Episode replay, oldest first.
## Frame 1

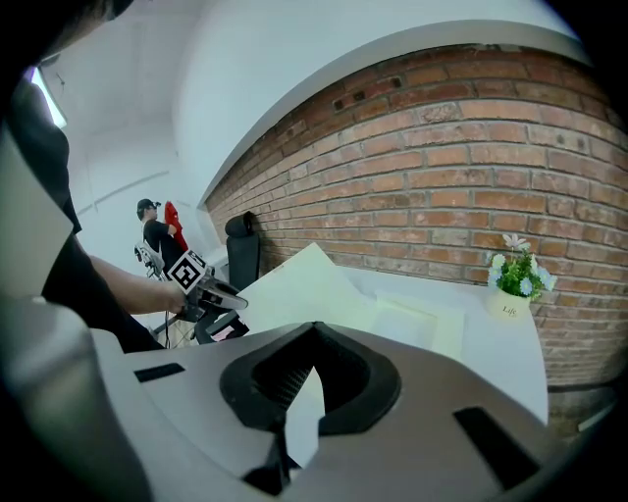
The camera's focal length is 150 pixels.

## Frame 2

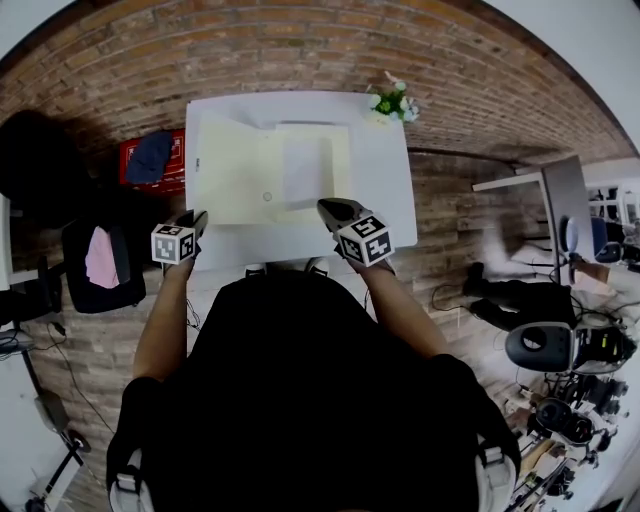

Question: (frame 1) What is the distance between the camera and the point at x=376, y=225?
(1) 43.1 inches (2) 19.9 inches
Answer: (2)

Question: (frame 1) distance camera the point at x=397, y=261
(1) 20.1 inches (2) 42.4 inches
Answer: (1)

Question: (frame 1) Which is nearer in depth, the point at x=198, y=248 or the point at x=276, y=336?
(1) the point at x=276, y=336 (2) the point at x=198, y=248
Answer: (1)

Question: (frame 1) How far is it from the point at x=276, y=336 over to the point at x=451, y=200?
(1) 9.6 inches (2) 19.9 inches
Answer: (2)

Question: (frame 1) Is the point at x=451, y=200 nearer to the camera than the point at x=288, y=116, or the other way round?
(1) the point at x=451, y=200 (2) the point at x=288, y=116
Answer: (1)

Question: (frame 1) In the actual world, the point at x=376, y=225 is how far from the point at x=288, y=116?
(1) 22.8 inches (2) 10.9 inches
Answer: (1)

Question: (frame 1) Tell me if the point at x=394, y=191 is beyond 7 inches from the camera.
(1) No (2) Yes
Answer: (2)

